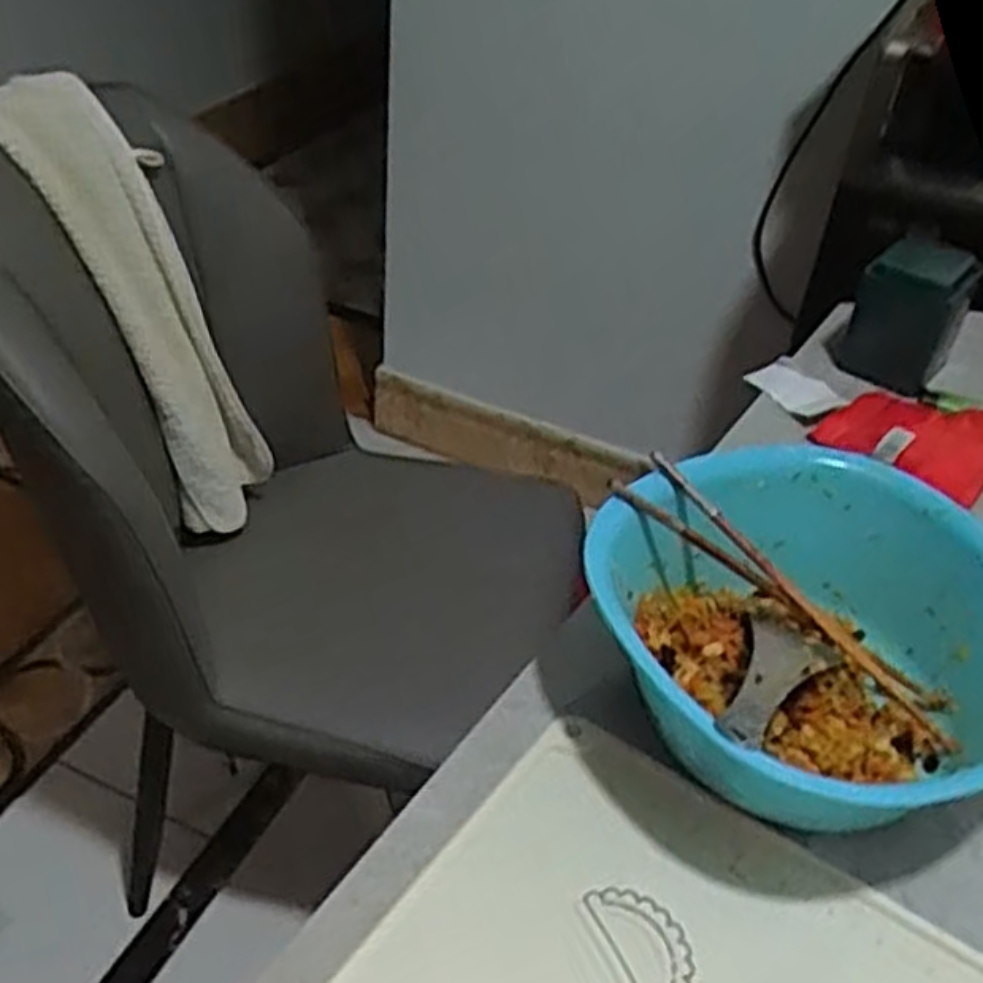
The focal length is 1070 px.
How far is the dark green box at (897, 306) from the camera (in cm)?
91.2
